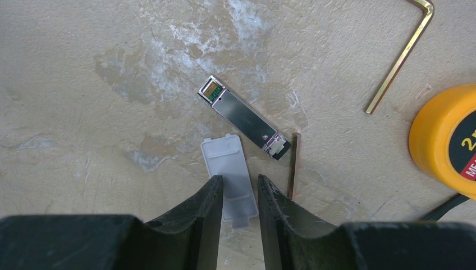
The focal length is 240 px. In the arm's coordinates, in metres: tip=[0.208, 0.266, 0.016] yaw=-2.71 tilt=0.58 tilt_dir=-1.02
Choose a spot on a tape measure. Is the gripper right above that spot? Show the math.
Tape measure: pixel (442, 140)
Spot straight below the gripper: (239, 179)
Offset right in the picture ≈ 0.102 m
Offset up in the picture ≈ 0.031 m
Picture right, in the arm's axes = (cos(yaw), sin(yaw)) = (cos(-2.71), sin(-2.71)) = (-0.908, -0.418)
Picture up, in the arm's axes = (-sin(yaw), cos(yaw)) = (0.418, -0.908)
Move = offset right × picture right + offset up × picture up = 0.102 × (-0.908, -0.418) + 0.031 × (0.418, -0.908) = (-0.080, -0.071) m
New position = tip + move = (0.208, 0.266) + (-0.080, -0.071) = (0.128, 0.195) m
Distance to move = √((-0.080)² + (-0.071)²) = 0.107 m
Lined up (within 0.02 m)? 0.107 ≥ 0.02, so no
